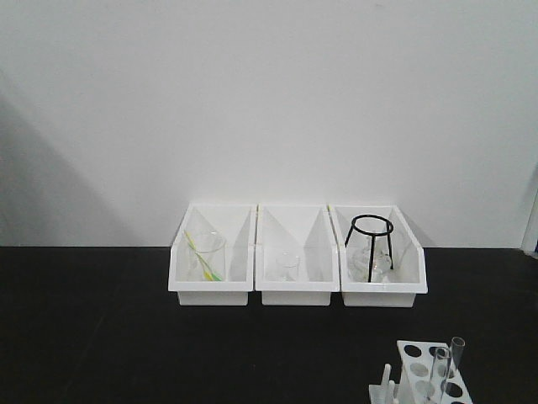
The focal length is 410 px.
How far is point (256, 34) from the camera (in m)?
0.794
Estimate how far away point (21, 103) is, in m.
0.848
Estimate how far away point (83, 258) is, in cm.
95.1
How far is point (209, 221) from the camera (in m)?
0.944
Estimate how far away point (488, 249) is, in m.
0.974
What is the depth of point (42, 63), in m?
0.814
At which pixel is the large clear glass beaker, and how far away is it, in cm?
(206, 250), 95.0 cm
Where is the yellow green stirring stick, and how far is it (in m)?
(208, 273), 0.864 m
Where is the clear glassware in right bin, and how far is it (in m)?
(369, 261), 0.856 m
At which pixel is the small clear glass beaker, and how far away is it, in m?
(287, 262), 0.905 m
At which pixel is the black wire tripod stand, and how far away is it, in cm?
(352, 227), 92.9 cm
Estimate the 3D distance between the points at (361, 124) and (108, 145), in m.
0.539
